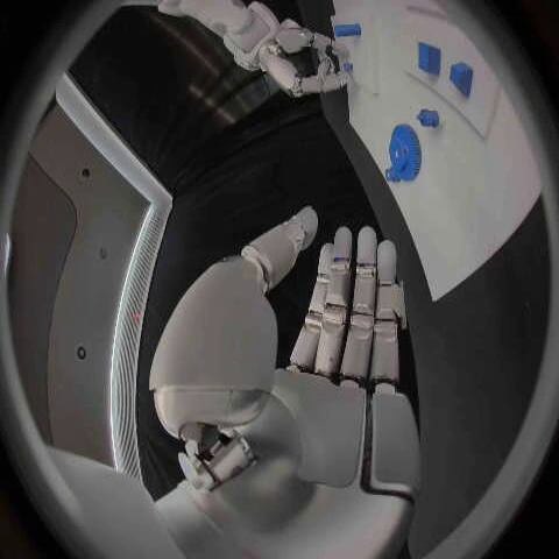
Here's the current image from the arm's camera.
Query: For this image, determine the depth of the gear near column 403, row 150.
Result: About 128 mm
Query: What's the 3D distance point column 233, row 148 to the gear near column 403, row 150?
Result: About 1444 mm
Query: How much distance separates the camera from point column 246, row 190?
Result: About 945 mm
